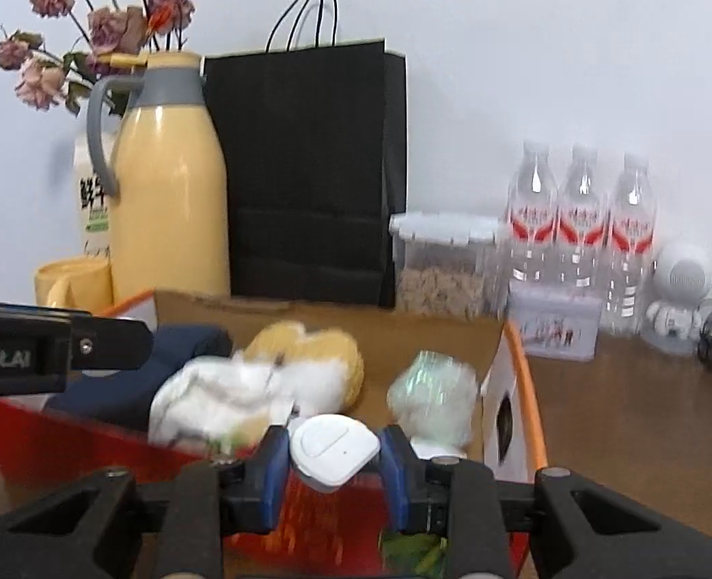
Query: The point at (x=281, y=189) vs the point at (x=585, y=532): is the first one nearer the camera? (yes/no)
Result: No
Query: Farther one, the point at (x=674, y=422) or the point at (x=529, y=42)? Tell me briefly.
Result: I think the point at (x=529, y=42).
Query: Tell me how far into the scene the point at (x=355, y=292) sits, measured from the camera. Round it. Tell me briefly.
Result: I'd say 59 centimeters.
